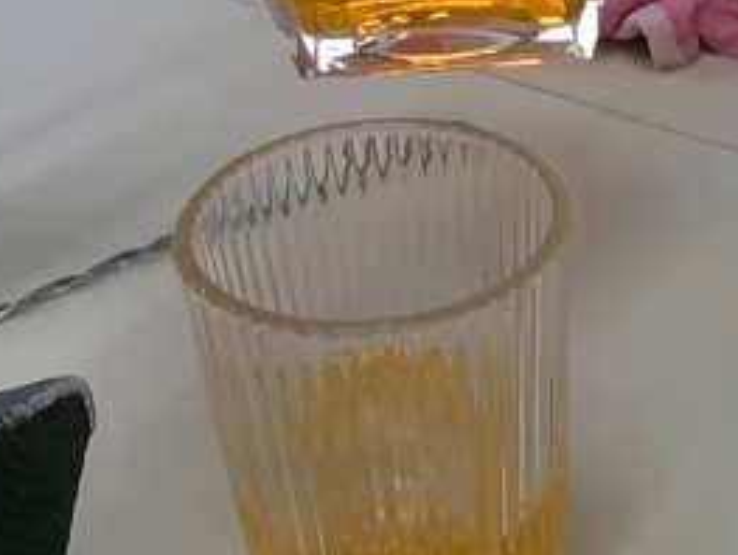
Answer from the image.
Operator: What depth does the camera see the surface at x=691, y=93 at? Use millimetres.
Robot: 408
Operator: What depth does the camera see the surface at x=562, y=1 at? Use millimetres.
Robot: 223
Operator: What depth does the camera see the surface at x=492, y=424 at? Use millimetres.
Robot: 179
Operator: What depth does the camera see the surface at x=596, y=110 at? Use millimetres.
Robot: 404
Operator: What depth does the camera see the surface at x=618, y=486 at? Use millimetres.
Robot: 255
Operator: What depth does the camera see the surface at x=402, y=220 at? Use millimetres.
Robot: 221
